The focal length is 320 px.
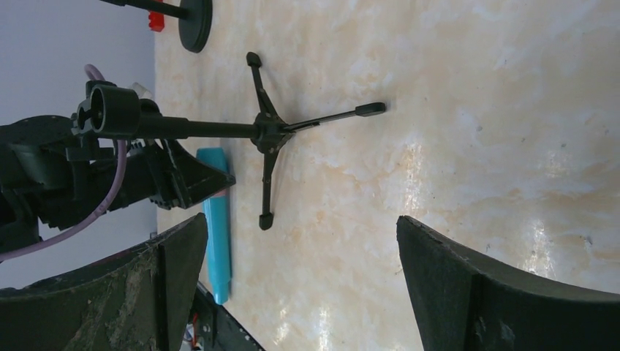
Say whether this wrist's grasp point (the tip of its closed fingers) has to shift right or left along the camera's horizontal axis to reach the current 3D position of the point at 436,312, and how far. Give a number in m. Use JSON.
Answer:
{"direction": "right", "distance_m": 0.045}

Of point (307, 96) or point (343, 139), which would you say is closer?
point (343, 139)

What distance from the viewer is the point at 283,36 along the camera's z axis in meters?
0.35

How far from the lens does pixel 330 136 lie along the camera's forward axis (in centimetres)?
30.3

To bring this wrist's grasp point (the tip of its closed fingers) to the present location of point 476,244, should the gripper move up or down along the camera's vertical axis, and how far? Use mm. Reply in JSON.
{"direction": "down", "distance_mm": 23}

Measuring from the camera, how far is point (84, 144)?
0.22 metres

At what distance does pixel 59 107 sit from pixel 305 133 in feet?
2.05

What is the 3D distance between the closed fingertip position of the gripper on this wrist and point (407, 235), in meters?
0.05

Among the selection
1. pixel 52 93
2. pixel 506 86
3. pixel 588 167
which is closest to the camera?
pixel 588 167

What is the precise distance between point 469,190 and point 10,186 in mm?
390

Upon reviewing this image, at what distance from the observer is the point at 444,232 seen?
0.22 meters

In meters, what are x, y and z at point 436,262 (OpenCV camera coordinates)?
(0.041, 0.027, 0.102)

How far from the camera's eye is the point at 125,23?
0.71 m

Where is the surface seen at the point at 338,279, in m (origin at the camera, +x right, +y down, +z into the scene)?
(0.028, 0.099, 0.306)

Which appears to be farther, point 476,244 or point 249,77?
point 249,77

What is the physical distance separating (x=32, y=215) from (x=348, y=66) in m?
0.34

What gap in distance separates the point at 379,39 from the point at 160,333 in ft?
0.81

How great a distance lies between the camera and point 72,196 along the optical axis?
32.6 centimetres

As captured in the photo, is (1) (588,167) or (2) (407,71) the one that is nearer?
(1) (588,167)

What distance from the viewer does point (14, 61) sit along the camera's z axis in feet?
1.98

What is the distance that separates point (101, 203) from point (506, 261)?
1.213ft

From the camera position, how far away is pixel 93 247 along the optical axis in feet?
2.43

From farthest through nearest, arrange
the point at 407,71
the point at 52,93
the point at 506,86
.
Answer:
1. the point at 52,93
2. the point at 407,71
3. the point at 506,86

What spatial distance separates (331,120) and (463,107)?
0.11 metres

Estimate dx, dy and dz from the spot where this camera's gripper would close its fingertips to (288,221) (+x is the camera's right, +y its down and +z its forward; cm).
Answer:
(-2.1, 2.9, 21.4)

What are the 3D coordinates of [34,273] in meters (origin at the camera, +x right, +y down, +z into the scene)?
(-0.595, 0.207, 0.674)

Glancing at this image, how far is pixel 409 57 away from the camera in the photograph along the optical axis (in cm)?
23.5
